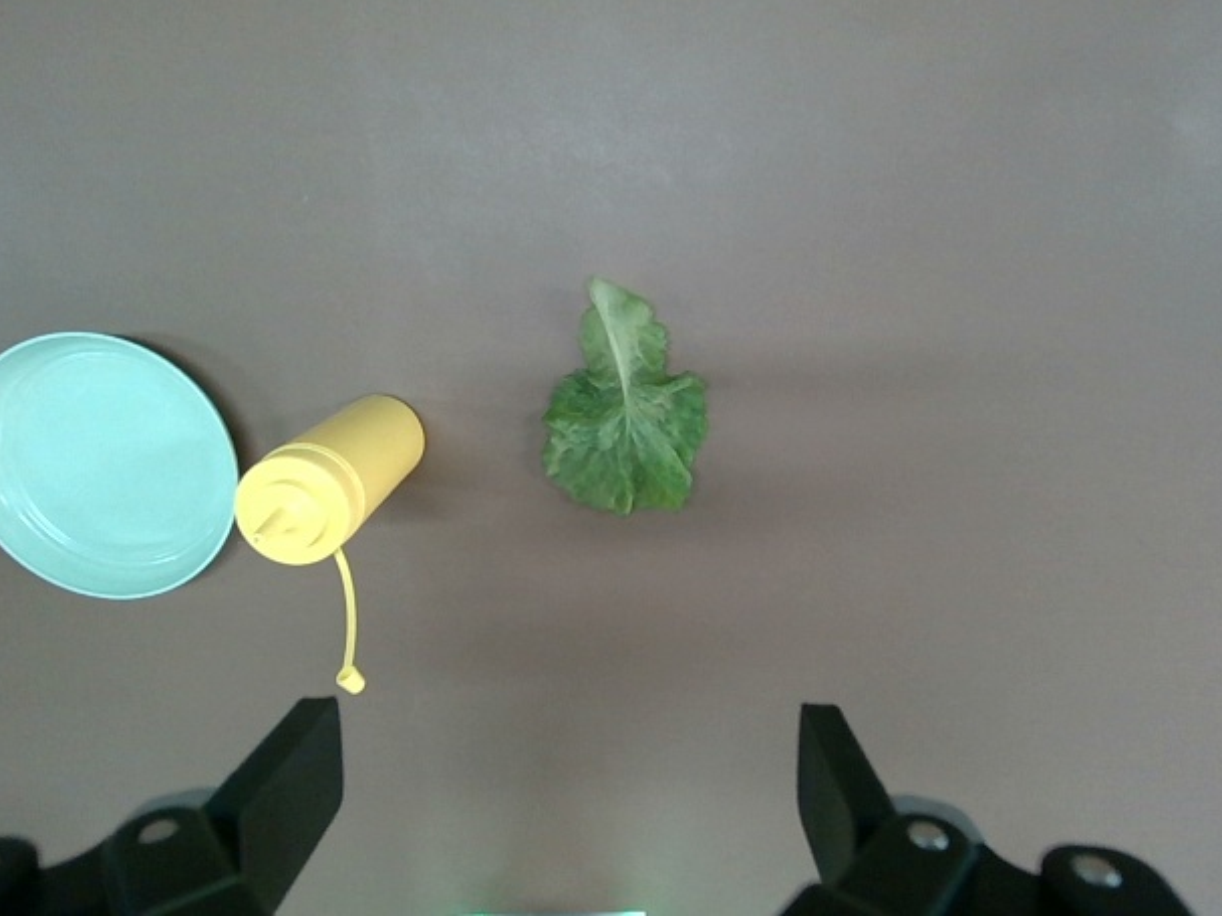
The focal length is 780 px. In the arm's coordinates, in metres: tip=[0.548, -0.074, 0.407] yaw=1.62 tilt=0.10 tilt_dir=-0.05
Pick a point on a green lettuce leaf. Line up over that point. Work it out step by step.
Green lettuce leaf: pixel (627, 423)
Where the gripper would land: (613, 400)
Error right in the picture ~ 0.009 m
Error up in the picture ~ -0.016 m
Picture right, in the arm's axes = (cos(yaw), sin(yaw)) = (cos(1.62), sin(1.62)) = (-0.049, 0.999)
Picture up, in the arm's axes = (-sin(yaw), cos(yaw)) = (-0.999, -0.049)
Move = error right * picture right + error up * picture up = 0.009 * (-0.049, 0.999) + (-0.016) * (-0.999, -0.049) = (0.016, 0.010) m
Target = tip + move = (0.548, -0.074) + (0.016, 0.010) = (0.564, -0.064) m
Distance to move = sqrt(0.016**2 + 0.010**2) = 0.019 m
Lined up before the move (within 0.02 m)? 0.019 < 0.02, so yes
